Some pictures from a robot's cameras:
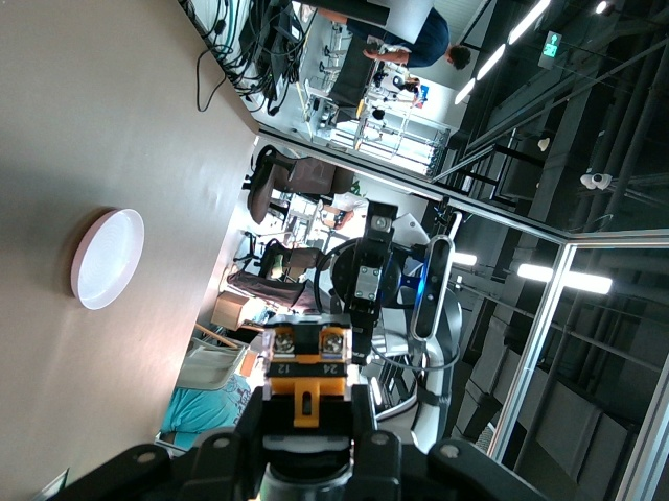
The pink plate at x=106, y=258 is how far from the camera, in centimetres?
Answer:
About 68.5cm.
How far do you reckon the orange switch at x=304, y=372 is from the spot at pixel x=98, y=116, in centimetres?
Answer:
About 57.9cm.
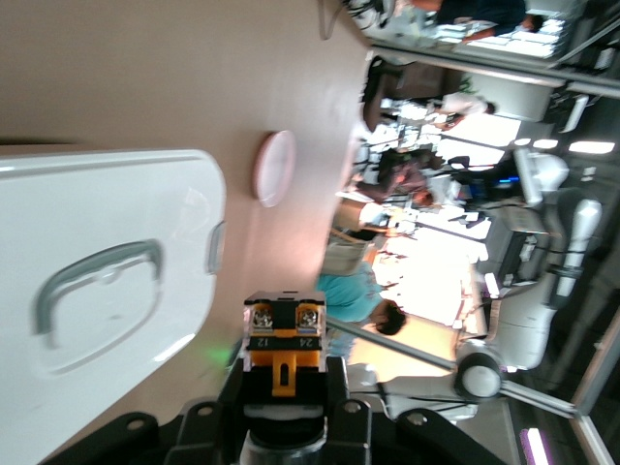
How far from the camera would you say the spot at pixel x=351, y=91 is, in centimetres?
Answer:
About 128.6cm.
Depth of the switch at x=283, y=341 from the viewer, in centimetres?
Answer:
About 13.1cm.
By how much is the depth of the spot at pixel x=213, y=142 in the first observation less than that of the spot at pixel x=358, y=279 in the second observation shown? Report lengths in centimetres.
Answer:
114.5cm.
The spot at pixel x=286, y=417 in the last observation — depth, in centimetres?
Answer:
About 12.6cm.
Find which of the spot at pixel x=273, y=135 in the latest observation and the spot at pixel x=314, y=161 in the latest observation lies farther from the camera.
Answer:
The spot at pixel x=314, y=161 in the latest observation.
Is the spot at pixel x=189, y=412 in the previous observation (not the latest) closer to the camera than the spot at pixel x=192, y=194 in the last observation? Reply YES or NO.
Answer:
NO.
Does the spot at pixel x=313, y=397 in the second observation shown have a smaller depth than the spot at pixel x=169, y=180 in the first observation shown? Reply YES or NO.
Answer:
YES.
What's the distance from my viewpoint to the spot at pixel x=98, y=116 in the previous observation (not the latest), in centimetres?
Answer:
About 55.8cm.
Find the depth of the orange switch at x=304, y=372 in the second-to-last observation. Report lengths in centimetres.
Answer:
About 13.6cm.
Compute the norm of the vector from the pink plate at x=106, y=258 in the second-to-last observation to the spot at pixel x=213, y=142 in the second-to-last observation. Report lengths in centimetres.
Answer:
About 43.4cm.
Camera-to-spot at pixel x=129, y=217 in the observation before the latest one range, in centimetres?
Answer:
About 70.7cm.
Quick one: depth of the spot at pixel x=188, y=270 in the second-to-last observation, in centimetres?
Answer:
About 112.1cm.
